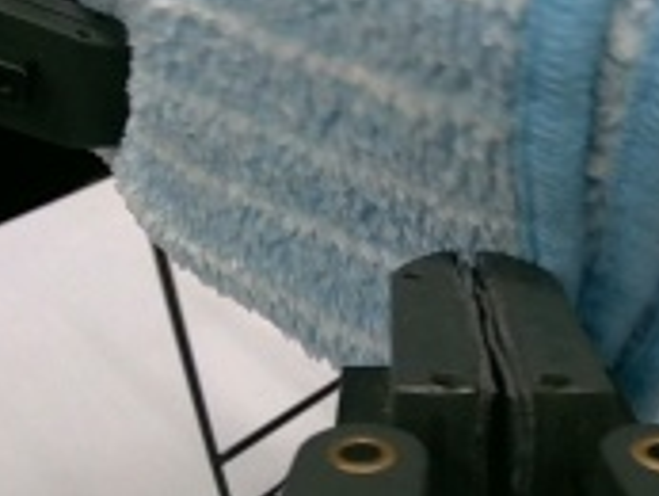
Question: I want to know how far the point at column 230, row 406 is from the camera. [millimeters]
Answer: 420 mm, roughly.

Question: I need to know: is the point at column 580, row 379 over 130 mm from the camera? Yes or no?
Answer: No.

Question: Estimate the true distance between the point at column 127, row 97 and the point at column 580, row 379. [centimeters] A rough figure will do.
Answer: Roughly 12 cm in a straight line.

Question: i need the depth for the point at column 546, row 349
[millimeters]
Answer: Around 81 mm.

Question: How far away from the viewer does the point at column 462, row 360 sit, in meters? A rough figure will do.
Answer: That's 0.08 m.

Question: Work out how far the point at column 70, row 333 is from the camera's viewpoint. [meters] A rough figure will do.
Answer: The point at column 70, row 333 sits about 0.48 m away.

